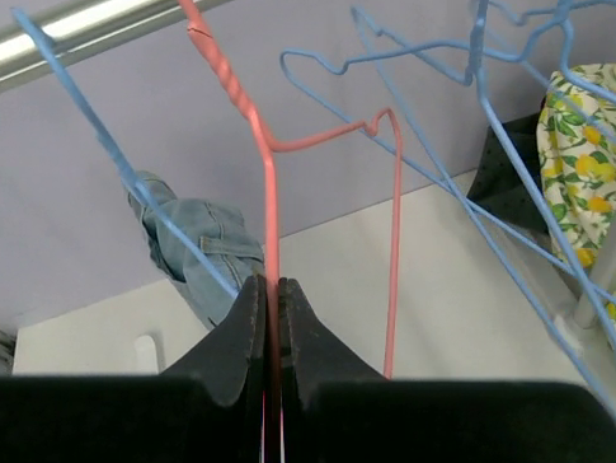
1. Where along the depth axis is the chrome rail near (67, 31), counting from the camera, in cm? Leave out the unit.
16.4
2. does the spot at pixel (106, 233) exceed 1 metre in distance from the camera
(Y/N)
N
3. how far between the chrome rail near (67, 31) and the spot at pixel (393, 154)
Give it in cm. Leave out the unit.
55.0
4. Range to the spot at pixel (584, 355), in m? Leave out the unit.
0.549
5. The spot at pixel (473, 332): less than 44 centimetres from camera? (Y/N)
N
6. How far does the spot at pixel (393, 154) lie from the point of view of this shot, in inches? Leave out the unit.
26.6
